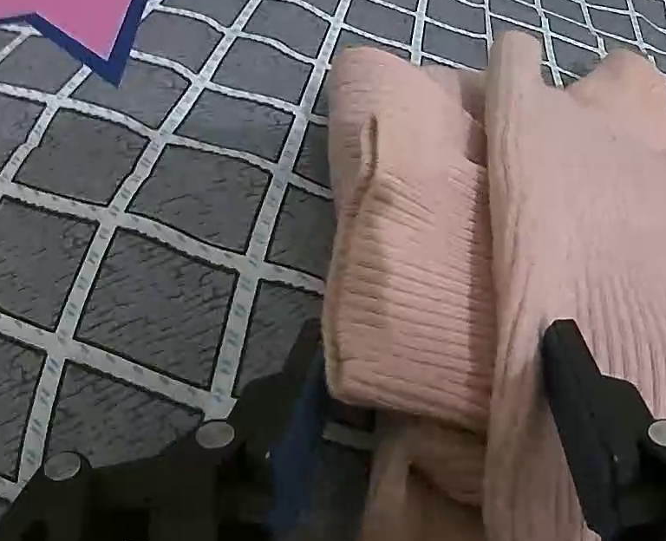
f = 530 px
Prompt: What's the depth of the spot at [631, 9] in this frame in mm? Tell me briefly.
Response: 334 mm.

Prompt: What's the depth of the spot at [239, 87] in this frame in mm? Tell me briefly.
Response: 192 mm.

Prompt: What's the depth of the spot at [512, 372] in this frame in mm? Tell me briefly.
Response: 102 mm.

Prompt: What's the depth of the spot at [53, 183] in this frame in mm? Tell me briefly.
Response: 146 mm.

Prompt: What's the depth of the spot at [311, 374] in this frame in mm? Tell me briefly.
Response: 104 mm.

